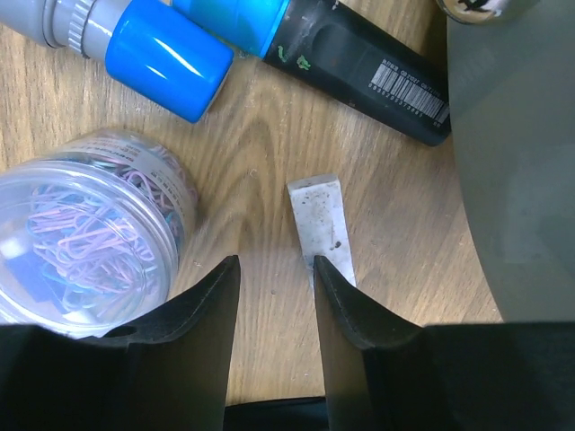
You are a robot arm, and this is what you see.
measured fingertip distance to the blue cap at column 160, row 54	8.8 cm.
